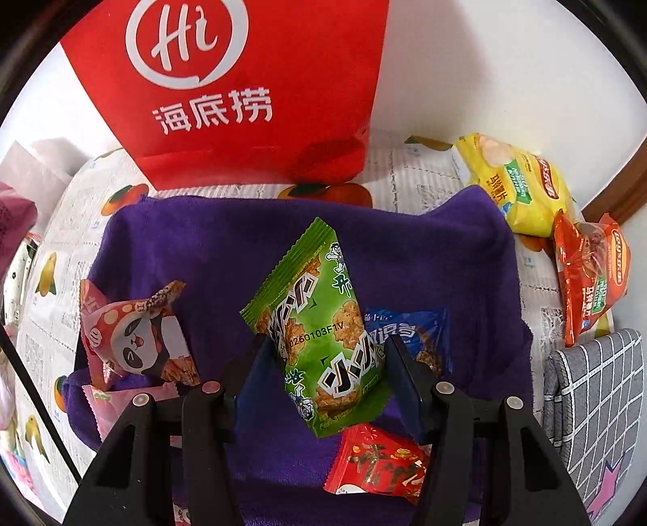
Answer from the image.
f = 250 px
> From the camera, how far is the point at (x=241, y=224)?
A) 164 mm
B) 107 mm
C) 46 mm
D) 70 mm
A) 164 mm
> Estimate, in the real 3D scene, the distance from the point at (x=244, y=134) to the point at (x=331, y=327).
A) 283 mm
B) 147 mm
B) 147 mm
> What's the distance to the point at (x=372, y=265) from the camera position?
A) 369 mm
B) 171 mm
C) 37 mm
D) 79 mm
B) 171 mm
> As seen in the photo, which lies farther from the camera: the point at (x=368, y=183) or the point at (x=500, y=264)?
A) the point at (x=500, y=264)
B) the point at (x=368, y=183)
B) the point at (x=368, y=183)
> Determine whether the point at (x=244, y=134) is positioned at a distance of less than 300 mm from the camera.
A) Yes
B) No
A) Yes
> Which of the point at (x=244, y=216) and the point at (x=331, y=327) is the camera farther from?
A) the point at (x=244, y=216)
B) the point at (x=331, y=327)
A) the point at (x=244, y=216)
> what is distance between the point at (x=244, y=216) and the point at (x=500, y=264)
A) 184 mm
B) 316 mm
A) 184 mm
